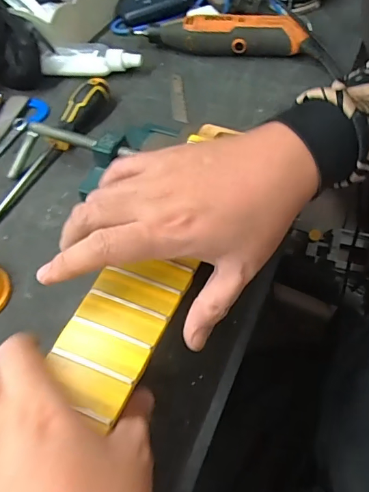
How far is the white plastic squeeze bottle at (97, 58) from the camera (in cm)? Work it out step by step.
Endpoints: (40, 60), (142, 60)
Real span ≈ 13.6 cm
Apparent span = 142 - 40 = 102 px
Focal length ≈ 420 px
Distance from the camera = focal length · real span / apparent span = 420 · 13.6 / 102 = 56.0 cm
